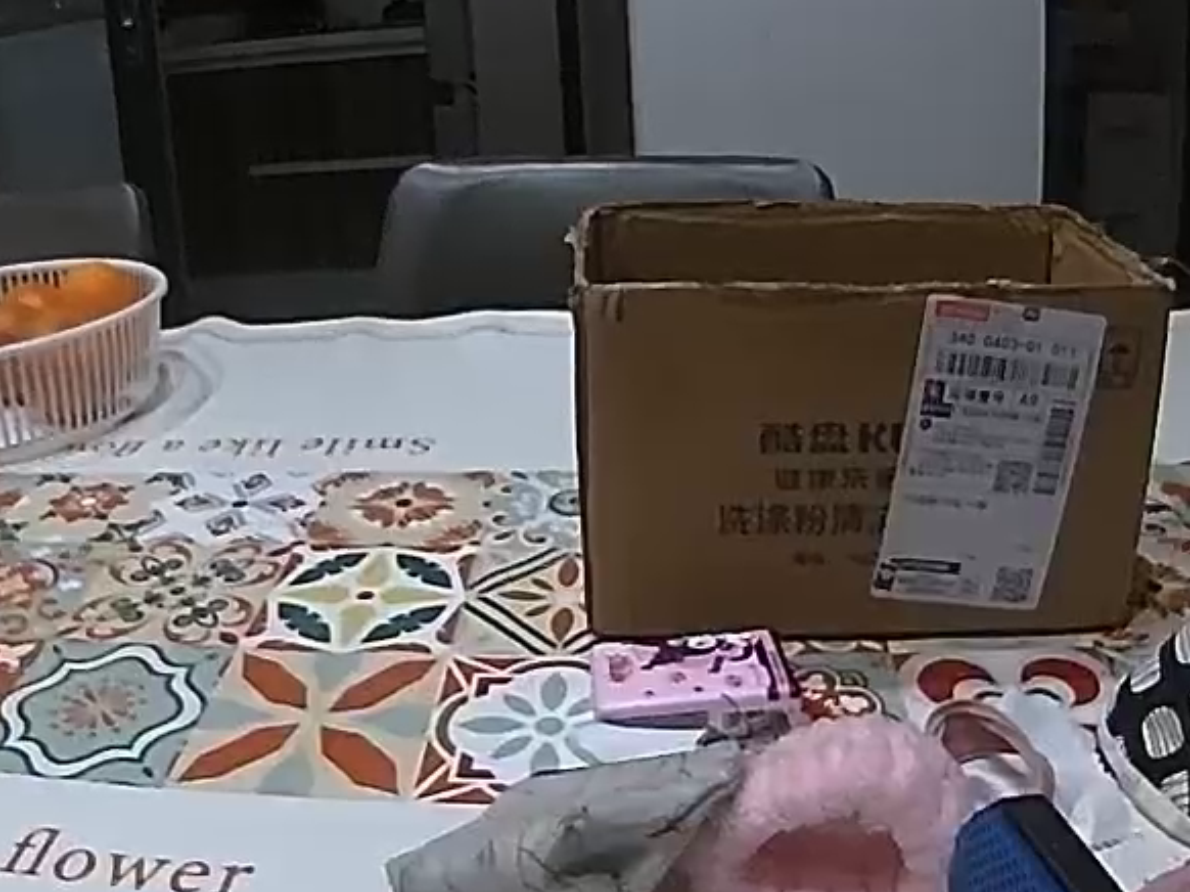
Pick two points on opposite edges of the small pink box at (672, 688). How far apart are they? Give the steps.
Actual size ≈ 7.0 cm
Edges: (591, 693), (793, 681)
Size in pixels = √((793 − 591)² + (693 − 681)²) = 202 px
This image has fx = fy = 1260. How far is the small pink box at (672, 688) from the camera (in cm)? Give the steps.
Distance = focal length × actual size / size in pixels = 1260 × 7.0 / 202 = 43.7 cm
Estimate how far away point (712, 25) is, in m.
1.60
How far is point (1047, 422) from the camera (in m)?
0.44
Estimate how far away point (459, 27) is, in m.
1.89
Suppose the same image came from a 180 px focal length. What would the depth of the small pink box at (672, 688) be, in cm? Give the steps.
Distance = focal length × actual size / size in pixels = 180 × 7.0 / 202 = 6.2 cm
